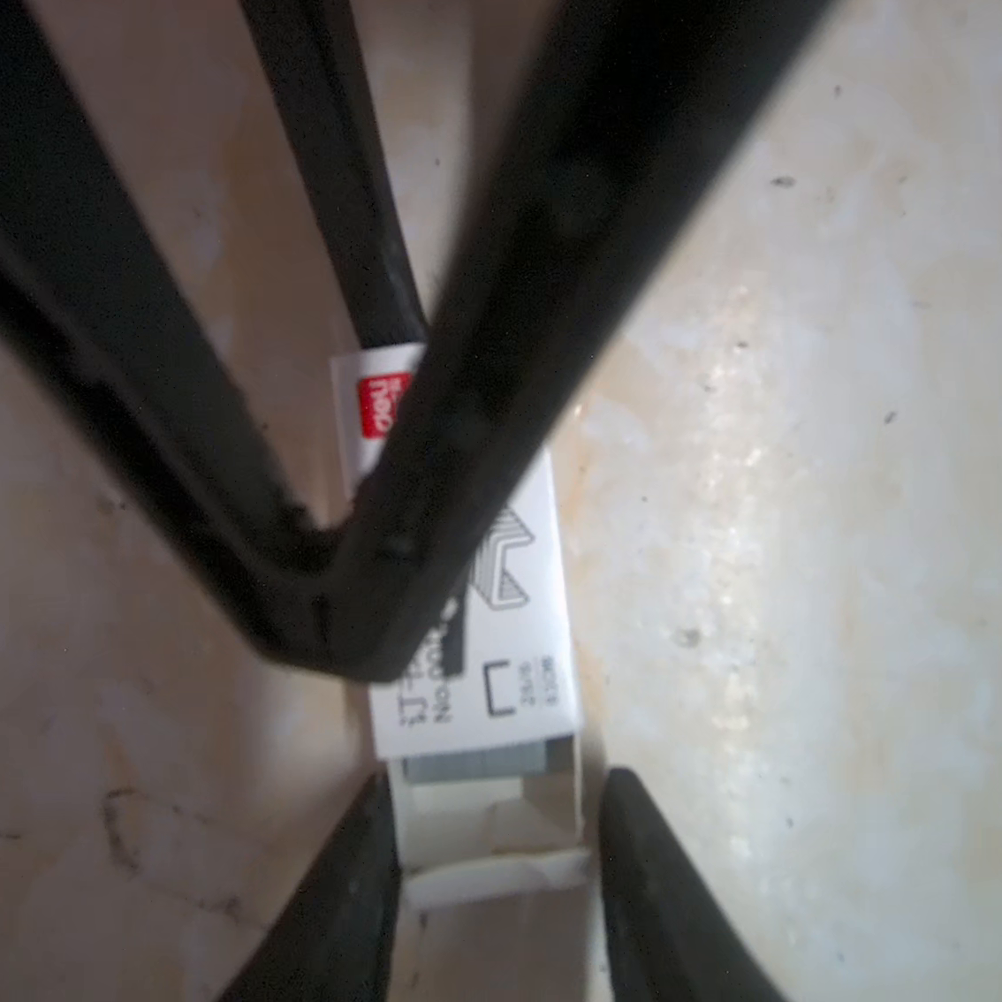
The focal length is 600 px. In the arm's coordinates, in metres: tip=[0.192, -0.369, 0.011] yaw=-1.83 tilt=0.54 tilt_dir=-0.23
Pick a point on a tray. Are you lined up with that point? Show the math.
Tray: at (468, 825)
Spot straight below the gripper: (498, 811)
Gap right in the image ≈ -0.005 m
Gap up in the image ≈ -0.001 m
Image right, in the arm's axes = (cos(yaw), sin(yaw)) = (cos(-1.83), sin(-1.83)) = (-0.256, -0.967)
Image up, in the arm's axes = (-sin(yaw), cos(yaw)) = (0.967, -0.256)
Move = gap right * image right + gap up * image up = -0.005 * (-0.256, -0.967) + (-0.001) * (0.967, -0.256) = (0.000, 0.005) m
Target = tip + move = (0.192, -0.369) + (0.000, 0.005) = (0.192, -0.364) m
Length of the move = sqrt(0.000^2 + 0.005^2) = 0.005 m
Lined up (within 0.02 m)? 0.005 < 0.02, so yes
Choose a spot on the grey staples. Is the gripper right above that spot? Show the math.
Grey staples: at (473, 762)
Spot straight below the gripper: (498, 811)
Gap right in the image ≈ -0.004 m
Gap up in the image ≈ 0.008 m
Image right, in the arm's axes = (cos(yaw), sin(yaw)) = (cos(-1.83), sin(-1.83)) = (-0.256, -0.967)
Image up, in the arm's axes = (-sin(yaw), cos(yaw)) = (0.967, -0.256)
Move = gap right * image right + gap up * image up = -0.004 * (-0.256, -0.967) + 0.008 * (0.967, -0.256) = (0.009, 0.002) m
Target = tip + move = (0.192, -0.369) + (0.009, 0.002) = (0.201, -0.367) m
Length of the move = sqrt(0.009^2 + 0.002^2) = 0.009 m
Lined up (within 0.02 m)? 0.009 < 0.02, so yes
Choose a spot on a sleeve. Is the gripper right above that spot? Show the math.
Sleeve: at (546, 532)
Spot straight below the gripper: (498, 811)
Gap right in the image ≈ 0.006 m
Gap up in the image ≈ 0.042 m
Image right, in the arm's axes = (cos(yaw), sin(yaw)) = (cos(-1.83), sin(-1.83)) = (-0.256, -0.967)
Image up, in the arm's axes = (-sin(yaw), cos(yaw)) = (0.967, -0.256)
Move = gap right * image right + gap up * image up = 0.006 * (-0.256, -0.967) + 0.042 * (0.967, -0.256) = (0.039, -0.017) m
Target = tip + move = (0.192, -0.369) + (0.039, -0.017) = (0.231, -0.386) m
Length of the move = sqrt(0.039^2 + (-0.017)^2) = 0.043 m
Lined up (within 0.02 m)? 0.043 >= 0.02, so no
